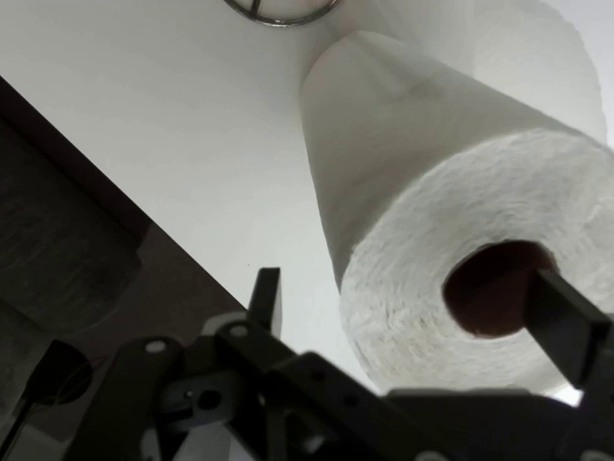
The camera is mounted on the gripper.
Operator: Camera-to-surface at (270, 417) range? Measure in inches. A rough figure will do. Answer in a sentence.
Robot: The surface at (270, 417) appears at a camera distance of 4 inches.
Operator: Compare the depth of the surface at (477, 234) and the surface at (307, 358). Which is farther? Answer in a sentence.
Robot: As for the surface at (477, 234) and the surface at (307, 358), the farther away is the surface at (477, 234).
Operator: distance from camera to the surface at (272, 211)? Measure in inches. A rough figure will do. Answer in a sentence.
Robot: The camera sees the surface at (272, 211) at a depth of 18 inches.
Operator: Give the depth of the surface at (545, 433) relative to the camera. Measure in inches. A rough figure will do. Answer in a sentence.
Robot: Relative to the camera, the surface at (545, 433) sits at a depth of 3 inches.
Operator: How far is the surface at (194, 109) from me, looking through this camera? Measure in inches. A rough figure will do. Answer in a sentence.
Robot: The distance from the camera to the surface at (194, 109) is 16 inches.
Operator: how far away is the surface at (310, 425) from the camera in this shot
Measure in inches. A rough figure will do. Answer in a sentence.
Robot: Along the camera's viewing axis, the surface at (310, 425) is 3 inches out.
